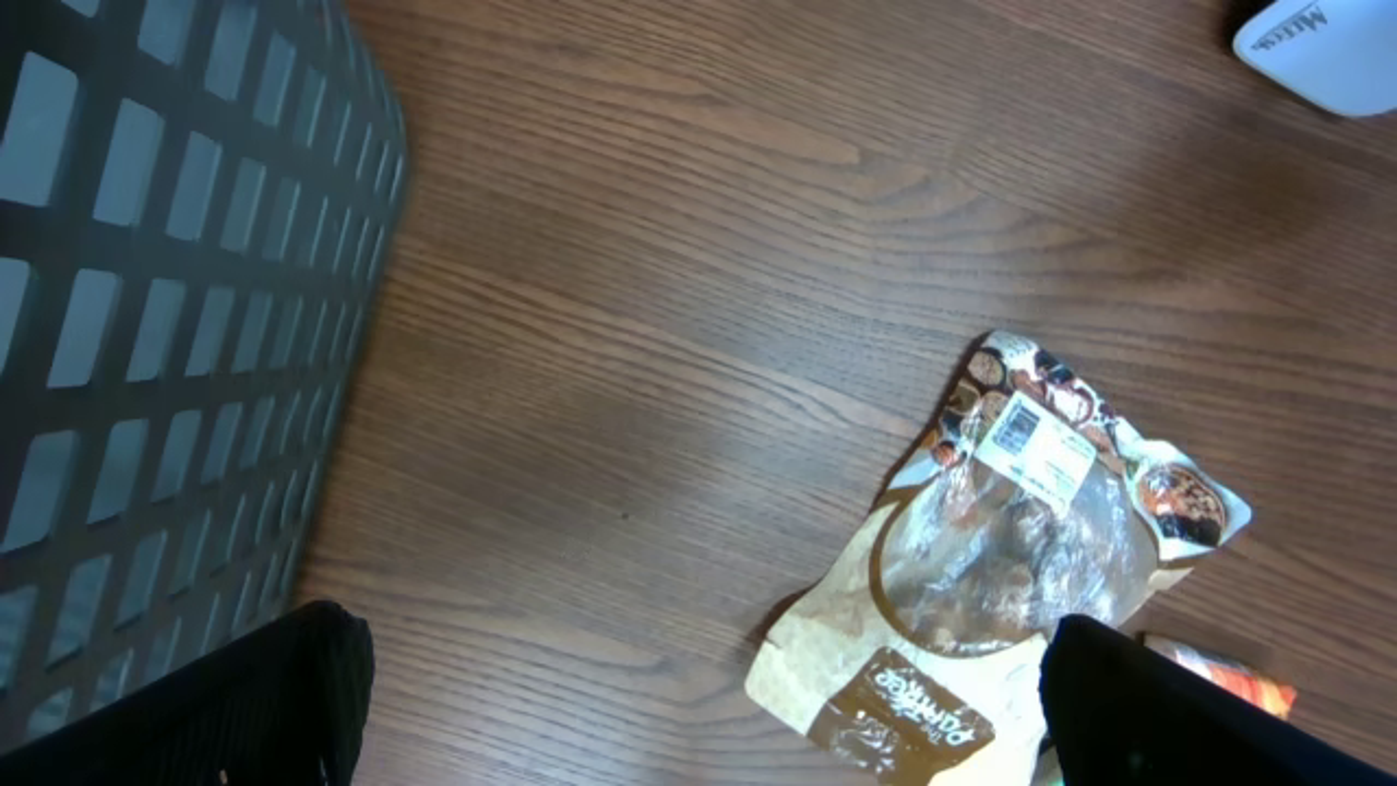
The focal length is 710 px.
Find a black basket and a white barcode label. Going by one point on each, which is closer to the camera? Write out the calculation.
Black basket: pixel (206, 151), depth: about 18.1 cm
White barcode label: pixel (1035, 450), depth: about 34.6 cm
Comparison: 18.1 < 34.6
Answer: black basket
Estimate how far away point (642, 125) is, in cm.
36.0
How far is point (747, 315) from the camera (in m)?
0.367
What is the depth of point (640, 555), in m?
0.372
